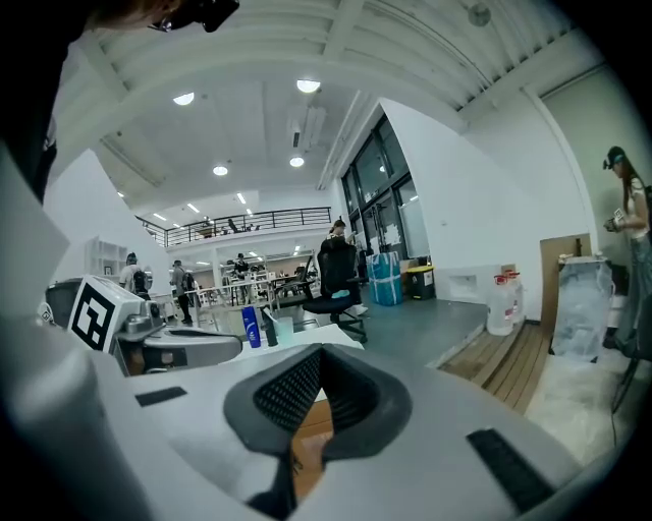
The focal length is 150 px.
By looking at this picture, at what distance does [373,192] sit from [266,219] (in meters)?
4.083

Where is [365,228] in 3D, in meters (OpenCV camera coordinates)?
(1.249, -1.201, 4.735)

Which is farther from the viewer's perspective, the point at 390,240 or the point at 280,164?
the point at 280,164

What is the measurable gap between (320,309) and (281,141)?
5.406 meters

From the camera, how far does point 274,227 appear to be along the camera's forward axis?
18.628 feet

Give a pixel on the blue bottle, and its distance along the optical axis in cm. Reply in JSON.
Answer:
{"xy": [251, 328], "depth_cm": 56.4}

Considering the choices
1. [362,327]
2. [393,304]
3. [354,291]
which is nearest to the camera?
[354,291]

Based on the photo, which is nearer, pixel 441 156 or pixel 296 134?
pixel 441 156

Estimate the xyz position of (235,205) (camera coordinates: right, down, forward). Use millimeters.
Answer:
(-3668, -2496, 5516)

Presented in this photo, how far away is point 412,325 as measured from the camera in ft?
5.053

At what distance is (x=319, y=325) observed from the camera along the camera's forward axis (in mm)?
2033

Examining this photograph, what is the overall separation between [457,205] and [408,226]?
4.729 feet

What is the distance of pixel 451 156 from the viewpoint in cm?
160.3

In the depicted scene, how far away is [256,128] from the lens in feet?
11.067

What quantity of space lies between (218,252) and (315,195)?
4.578m

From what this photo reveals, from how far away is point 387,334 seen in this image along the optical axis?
1.481 meters

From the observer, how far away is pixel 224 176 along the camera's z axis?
15.298 feet

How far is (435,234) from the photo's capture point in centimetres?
223.0
